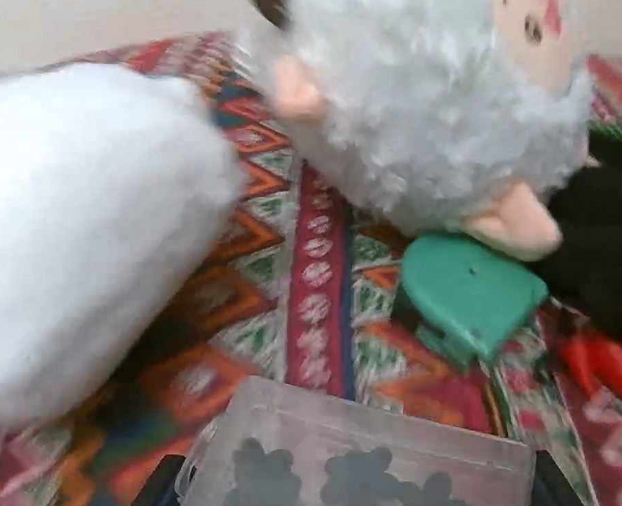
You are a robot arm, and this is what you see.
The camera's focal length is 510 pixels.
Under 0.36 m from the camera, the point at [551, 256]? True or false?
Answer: true
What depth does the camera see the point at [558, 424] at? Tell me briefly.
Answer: Somewhere near 0.147 m.
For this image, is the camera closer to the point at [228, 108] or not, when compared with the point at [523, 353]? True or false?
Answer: false
